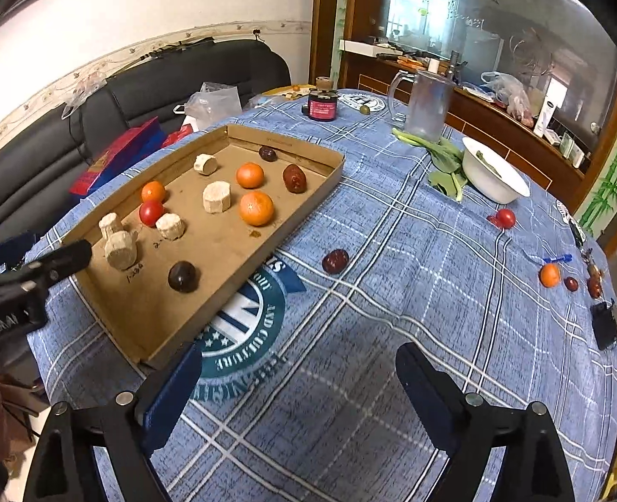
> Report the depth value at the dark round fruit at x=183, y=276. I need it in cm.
19.8
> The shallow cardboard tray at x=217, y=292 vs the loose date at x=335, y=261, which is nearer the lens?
shallow cardboard tray
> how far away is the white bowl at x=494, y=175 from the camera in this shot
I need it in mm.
305
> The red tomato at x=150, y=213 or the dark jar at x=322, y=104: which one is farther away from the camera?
dark jar
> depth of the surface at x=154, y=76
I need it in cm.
78.5
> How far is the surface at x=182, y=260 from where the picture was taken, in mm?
230
